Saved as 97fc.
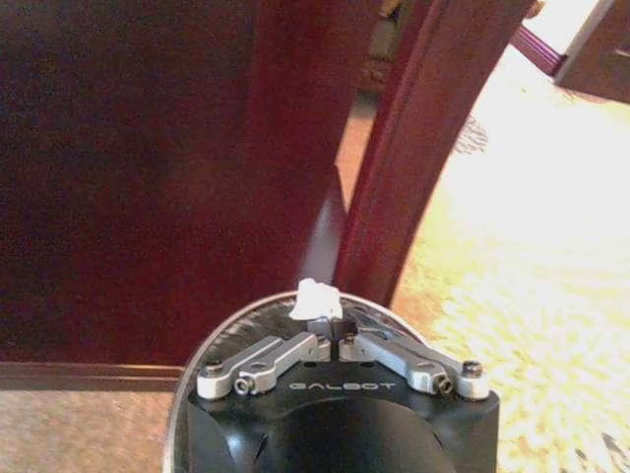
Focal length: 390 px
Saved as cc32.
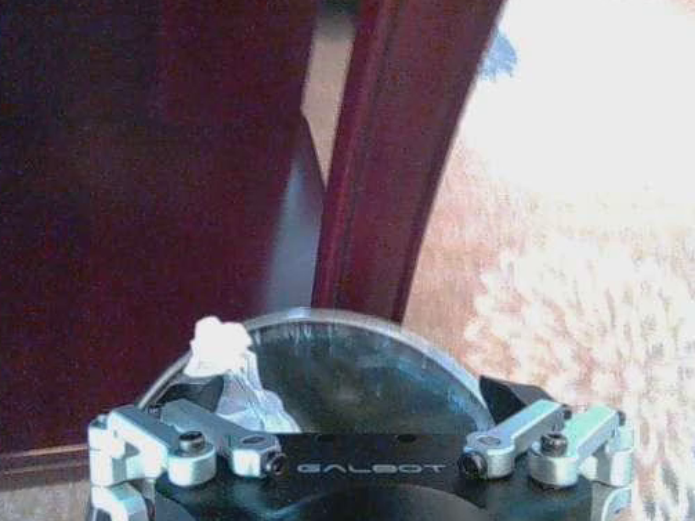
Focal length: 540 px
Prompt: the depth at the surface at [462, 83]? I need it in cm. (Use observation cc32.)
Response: approx. 30.1 cm

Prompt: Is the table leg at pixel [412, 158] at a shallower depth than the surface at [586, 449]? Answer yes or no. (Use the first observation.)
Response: yes

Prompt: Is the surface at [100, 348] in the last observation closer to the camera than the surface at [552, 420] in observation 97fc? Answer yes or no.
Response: yes

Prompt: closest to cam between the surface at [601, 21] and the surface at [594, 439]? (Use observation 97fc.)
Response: the surface at [594, 439]

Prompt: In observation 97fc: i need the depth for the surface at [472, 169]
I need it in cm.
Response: approx. 103.3 cm

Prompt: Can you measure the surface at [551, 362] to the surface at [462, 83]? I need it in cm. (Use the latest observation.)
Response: approx. 46.9 cm

